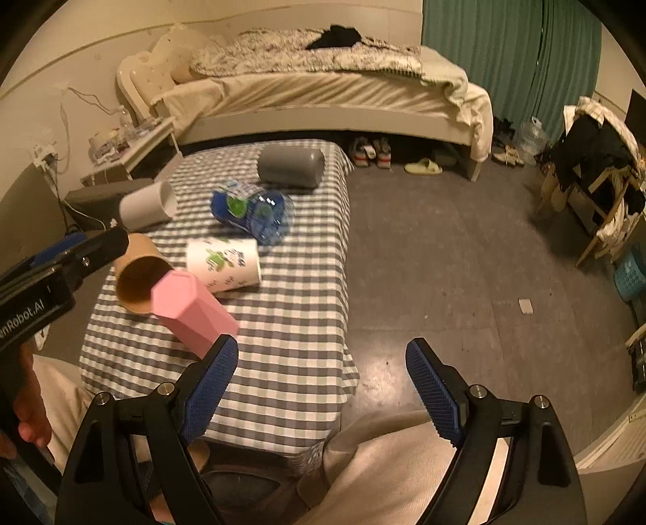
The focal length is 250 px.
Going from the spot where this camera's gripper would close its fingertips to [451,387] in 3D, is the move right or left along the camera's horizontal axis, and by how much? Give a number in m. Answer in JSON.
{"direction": "right", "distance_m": 0.045}

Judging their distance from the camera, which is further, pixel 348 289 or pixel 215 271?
pixel 348 289

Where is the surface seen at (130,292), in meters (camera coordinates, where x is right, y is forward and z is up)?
(-0.267, 0.269, -0.029)

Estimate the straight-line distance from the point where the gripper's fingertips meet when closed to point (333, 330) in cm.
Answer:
14.0

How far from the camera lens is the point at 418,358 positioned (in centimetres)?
9.8

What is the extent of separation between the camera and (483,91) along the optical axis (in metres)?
0.866

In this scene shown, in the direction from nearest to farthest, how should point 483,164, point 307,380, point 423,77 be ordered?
point 307,380 → point 423,77 → point 483,164

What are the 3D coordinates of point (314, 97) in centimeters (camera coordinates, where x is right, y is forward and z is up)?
(-4.2, 102.2, 86.2)

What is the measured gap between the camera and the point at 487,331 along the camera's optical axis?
759 mm

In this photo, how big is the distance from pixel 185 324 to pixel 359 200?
1.096 meters

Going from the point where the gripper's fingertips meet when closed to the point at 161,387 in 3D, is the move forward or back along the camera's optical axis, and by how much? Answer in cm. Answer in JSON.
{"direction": "back", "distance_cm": 6.2}

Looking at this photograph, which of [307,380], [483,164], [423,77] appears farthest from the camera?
[483,164]

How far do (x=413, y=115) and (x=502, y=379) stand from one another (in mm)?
1244

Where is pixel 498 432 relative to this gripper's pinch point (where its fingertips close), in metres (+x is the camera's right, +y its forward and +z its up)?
(0.052, -0.081, -0.012)

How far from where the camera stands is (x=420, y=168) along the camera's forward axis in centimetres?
131.4

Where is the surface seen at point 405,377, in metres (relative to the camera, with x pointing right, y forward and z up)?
(0.258, 0.696, -0.330)

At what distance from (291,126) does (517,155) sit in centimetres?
186.6

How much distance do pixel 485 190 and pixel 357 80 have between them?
1.005 m

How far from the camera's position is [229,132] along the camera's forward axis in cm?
115.3

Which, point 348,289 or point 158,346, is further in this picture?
point 348,289

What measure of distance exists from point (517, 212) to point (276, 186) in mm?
1490

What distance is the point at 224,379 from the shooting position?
0.313ft

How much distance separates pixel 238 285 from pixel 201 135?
1334 millimetres

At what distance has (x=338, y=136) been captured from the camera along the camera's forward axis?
135.6cm

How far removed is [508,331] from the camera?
0.747m

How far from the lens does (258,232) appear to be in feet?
1.016
